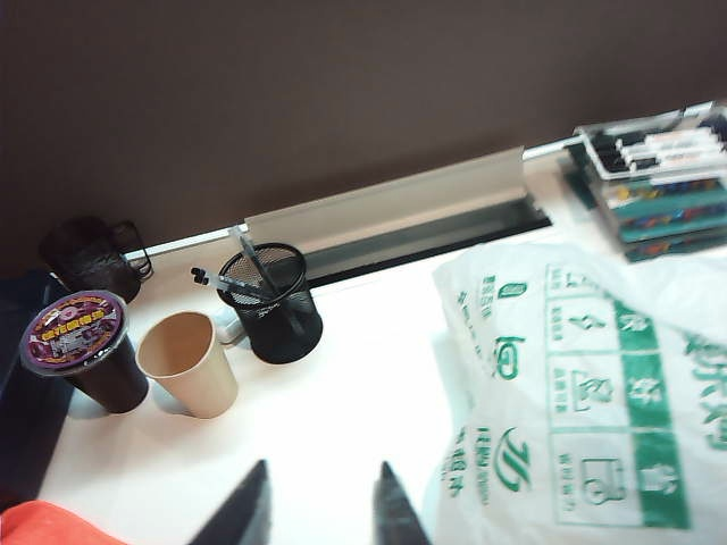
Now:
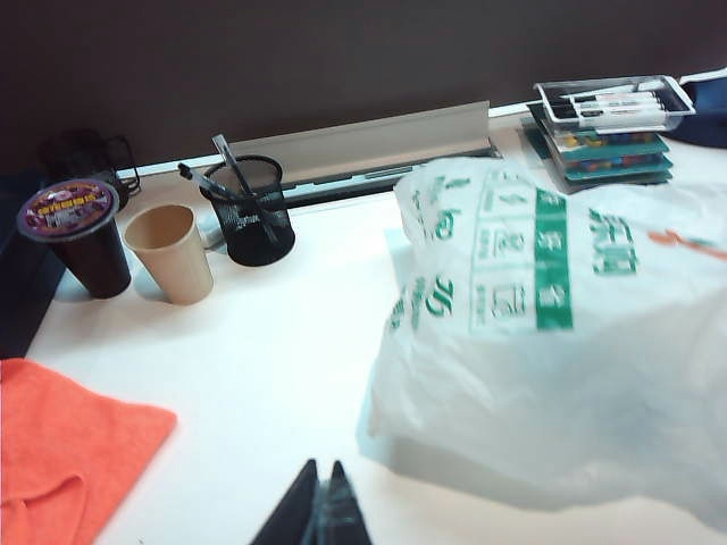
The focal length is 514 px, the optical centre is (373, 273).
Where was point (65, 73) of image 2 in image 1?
[61, 164]
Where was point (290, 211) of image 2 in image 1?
[313, 291]
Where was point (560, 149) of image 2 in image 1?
[610, 204]
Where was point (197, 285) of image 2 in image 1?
[220, 397]
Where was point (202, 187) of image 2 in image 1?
[220, 290]
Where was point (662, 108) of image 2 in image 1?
[723, 149]
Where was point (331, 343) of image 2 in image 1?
[374, 463]
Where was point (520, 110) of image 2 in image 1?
[557, 150]
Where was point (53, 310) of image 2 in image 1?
[68, 429]
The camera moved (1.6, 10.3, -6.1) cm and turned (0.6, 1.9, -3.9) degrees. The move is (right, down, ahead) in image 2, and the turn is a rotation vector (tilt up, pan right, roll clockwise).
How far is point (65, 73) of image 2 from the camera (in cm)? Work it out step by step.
Match in image 1: (61, 164)
Lens distortion: small
With the camera's turn undone = (61, 164) rotated by (-0.6, -1.9, 3.9) degrees = (46, 145)
Parallax in y = 145 - 73 = 72 px
Pixels from centre = 145 - 273 = -128 px
Depth = (focal length * move down - pixels from centre * move ahead) / parallax = (514 * 10.3 - (-128) * (-6.1)) / 72 = (5294.2 - 780.8) / 72 = 4513.4 / 72 = 62.7 cm
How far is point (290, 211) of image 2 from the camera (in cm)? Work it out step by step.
Match in image 1: (313, 291)
Lens distortion: small
With the camera's turn undone = (313, 291) rotated by (-0.6, -1.9, 3.9) degrees = (294, 292)
Parallax in y = 292 - 211 = 81 px
Pixels from centre = 292 - 273 = 19 px
Depth = (focal length * move down - pixels from centre * move ahead) / parallax = (514 * 10.3 - 19 * (-6.1)) / 81 = (5294.2 - (-115.9)) / 81 = 5410.1 / 81 = 66.8 cm
